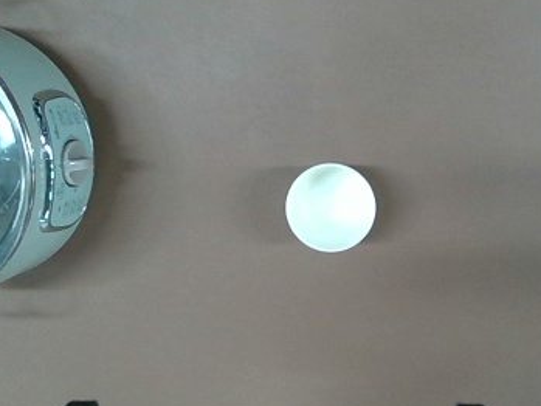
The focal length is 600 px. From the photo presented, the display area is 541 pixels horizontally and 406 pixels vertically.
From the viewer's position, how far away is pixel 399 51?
56.5 cm

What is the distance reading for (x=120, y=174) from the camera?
0.62 meters

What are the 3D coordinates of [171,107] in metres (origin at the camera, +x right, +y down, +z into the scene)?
(-0.097, -0.094, 0.601)

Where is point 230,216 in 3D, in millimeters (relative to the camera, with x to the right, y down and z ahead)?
(-40, 13, 612)

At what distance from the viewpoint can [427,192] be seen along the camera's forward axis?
0.58 meters

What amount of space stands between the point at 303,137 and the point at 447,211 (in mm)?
160

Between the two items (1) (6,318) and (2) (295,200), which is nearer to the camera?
(2) (295,200)

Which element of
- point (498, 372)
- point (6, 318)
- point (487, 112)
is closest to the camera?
point (487, 112)

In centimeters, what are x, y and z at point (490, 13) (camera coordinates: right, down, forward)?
(20.6, -17.8, 54.8)

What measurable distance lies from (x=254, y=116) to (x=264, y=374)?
269 mm

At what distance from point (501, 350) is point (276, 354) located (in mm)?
232

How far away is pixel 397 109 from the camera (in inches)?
22.60

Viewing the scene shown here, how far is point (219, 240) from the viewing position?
617 millimetres

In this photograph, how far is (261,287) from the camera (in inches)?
24.41

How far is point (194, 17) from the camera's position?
584 mm

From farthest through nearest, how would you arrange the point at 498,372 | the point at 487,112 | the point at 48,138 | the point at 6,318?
the point at 6,318
the point at 498,372
the point at 487,112
the point at 48,138

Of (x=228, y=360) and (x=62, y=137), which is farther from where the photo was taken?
(x=228, y=360)

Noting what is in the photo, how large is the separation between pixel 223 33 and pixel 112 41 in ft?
0.36

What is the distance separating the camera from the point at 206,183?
60.9 centimetres

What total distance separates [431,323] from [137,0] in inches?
16.99

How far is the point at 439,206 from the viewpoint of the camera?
58.4cm

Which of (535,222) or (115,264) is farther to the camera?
(115,264)

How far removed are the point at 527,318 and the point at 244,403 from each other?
30.9 cm
